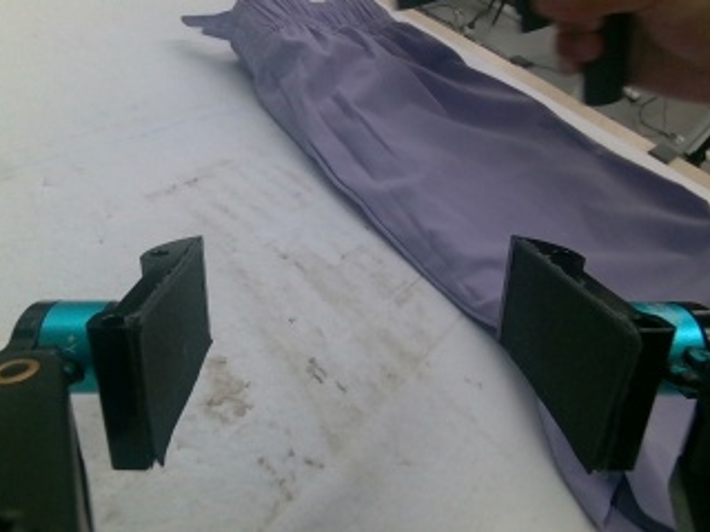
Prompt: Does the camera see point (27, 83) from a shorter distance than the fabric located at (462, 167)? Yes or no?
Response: yes

